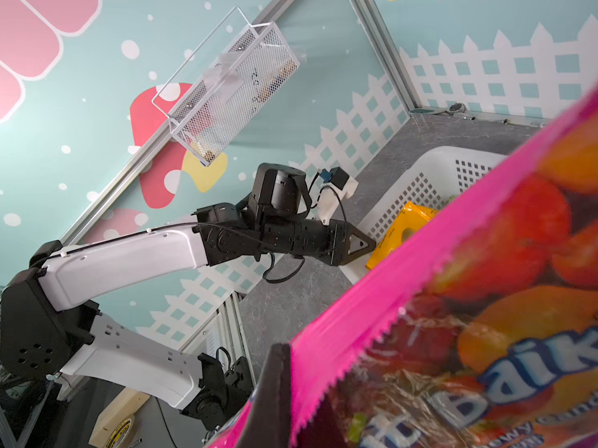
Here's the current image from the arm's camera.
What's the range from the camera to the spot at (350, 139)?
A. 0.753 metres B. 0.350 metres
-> A. 0.753 metres
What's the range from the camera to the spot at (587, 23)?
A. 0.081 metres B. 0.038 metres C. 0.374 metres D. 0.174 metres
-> C. 0.374 metres
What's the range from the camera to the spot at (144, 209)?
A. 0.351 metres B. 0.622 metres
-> B. 0.622 metres
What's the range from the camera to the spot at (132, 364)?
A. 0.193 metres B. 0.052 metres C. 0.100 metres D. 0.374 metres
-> D. 0.374 metres
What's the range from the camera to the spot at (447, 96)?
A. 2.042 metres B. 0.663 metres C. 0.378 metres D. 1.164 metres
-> B. 0.663 metres
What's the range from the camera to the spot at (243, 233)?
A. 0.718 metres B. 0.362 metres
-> B. 0.362 metres
